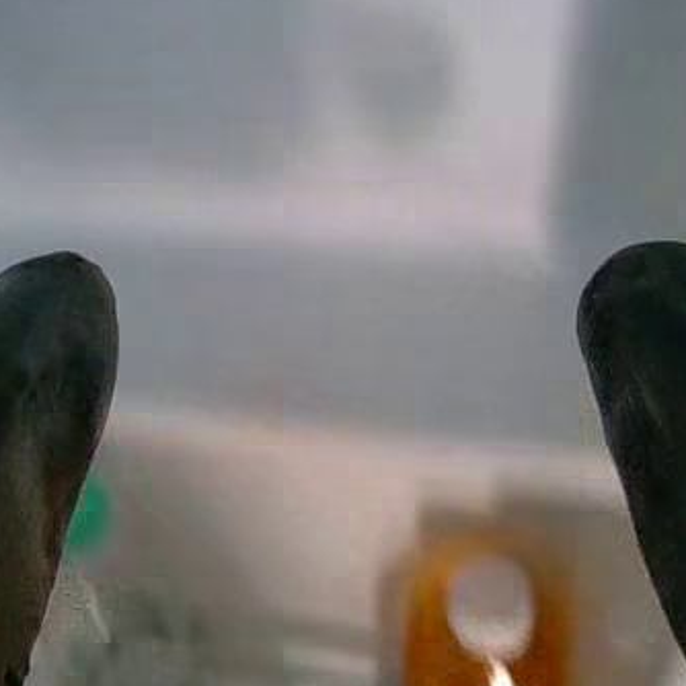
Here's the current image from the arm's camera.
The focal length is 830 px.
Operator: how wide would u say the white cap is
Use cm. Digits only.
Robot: 2.8
